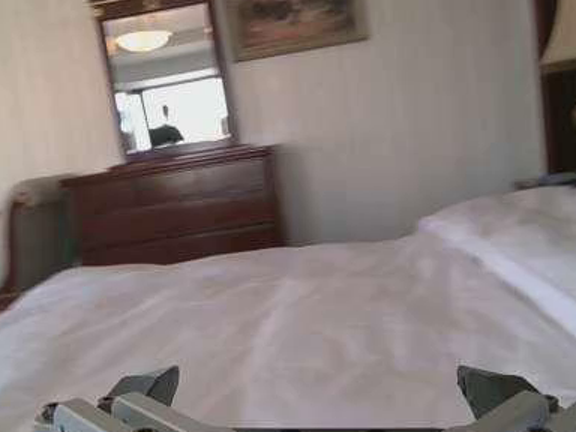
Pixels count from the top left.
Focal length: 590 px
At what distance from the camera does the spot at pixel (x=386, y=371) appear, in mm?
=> Relative to the camera, the spot at pixel (x=386, y=371) sits at a depth of 713 millimeters.
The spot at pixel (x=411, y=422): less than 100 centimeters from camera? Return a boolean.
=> True
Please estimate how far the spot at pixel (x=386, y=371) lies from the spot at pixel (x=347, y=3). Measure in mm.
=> The actual distance between the spot at pixel (x=386, y=371) and the spot at pixel (x=347, y=3) is close to 3008 millimeters.
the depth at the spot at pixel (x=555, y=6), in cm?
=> The spot at pixel (x=555, y=6) sits 318 centimeters from the camera.
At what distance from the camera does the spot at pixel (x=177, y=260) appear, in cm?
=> The spot at pixel (x=177, y=260) appears at a camera distance of 315 centimeters.
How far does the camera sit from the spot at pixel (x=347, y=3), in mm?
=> Along the camera's viewing axis, the spot at pixel (x=347, y=3) is 3372 millimeters out.
